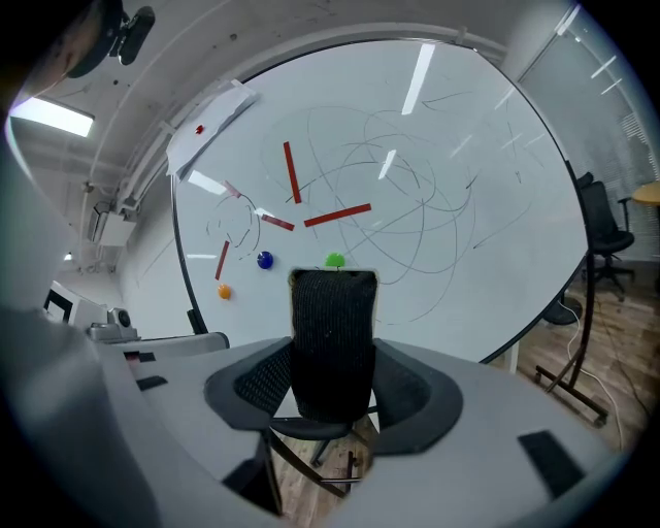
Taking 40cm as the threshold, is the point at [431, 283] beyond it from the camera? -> No.
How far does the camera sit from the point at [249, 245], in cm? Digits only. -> 25.6
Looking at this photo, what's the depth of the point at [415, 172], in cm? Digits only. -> 21.5
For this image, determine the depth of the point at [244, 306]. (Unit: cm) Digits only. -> 26.1
